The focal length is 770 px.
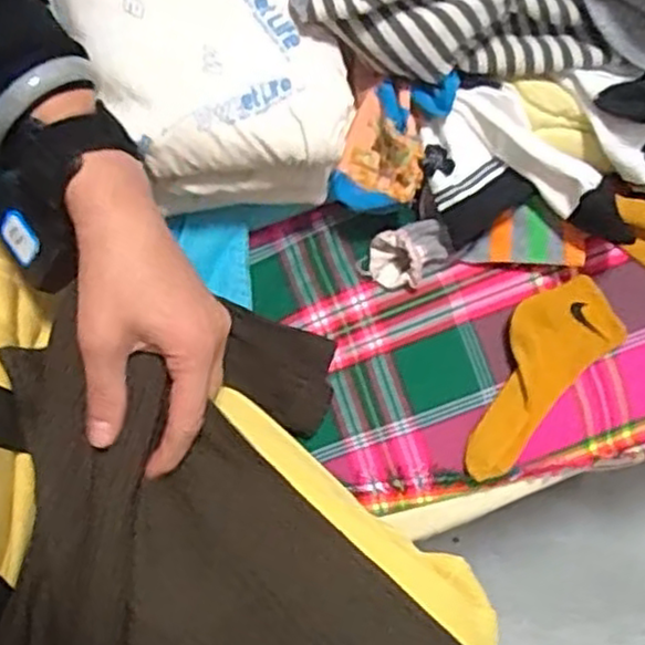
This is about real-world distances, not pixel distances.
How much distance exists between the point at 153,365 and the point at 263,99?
0.606ft

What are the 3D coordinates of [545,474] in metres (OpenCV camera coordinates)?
(0.157, 0.112, 0.556)

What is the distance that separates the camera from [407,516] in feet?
1.77

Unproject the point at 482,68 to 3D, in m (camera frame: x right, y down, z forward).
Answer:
(0.105, -0.168, 0.557)

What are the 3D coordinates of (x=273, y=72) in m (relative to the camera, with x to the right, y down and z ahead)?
(-0.032, -0.148, 0.485)

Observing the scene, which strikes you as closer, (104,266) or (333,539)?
(104,266)

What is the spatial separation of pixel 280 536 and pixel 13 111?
0.25 m

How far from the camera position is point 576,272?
57.9 centimetres

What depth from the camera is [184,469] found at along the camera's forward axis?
1.318ft

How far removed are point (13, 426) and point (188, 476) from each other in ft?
0.31

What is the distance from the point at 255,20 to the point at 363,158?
112 millimetres

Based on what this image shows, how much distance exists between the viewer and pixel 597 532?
1.03 metres

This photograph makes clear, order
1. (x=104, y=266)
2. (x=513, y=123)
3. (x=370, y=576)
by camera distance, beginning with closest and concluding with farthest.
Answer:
(x=104, y=266)
(x=370, y=576)
(x=513, y=123)

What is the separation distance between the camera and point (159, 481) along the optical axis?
398 mm

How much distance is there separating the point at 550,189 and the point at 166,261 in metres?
0.28

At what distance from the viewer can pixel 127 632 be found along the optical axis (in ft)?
1.24

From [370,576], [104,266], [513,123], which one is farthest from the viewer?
[513,123]

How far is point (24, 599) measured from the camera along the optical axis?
0.37 meters

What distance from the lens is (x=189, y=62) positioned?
0.47 meters

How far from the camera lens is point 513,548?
100.7cm

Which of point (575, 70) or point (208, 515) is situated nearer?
point (208, 515)

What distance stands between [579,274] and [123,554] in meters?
0.38

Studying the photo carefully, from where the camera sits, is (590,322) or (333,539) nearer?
(333,539)
